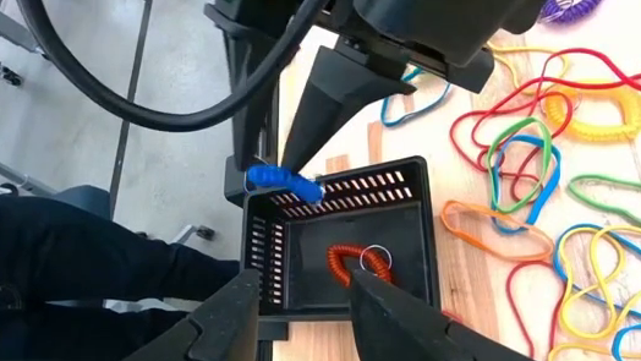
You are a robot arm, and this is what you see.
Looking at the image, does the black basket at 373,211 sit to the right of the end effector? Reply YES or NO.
YES

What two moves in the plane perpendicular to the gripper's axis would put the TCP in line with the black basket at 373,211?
8.0cm right and 5.8cm down

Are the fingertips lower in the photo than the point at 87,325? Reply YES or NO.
NO

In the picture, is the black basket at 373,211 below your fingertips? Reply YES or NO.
NO

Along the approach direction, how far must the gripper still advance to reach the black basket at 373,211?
22.6cm

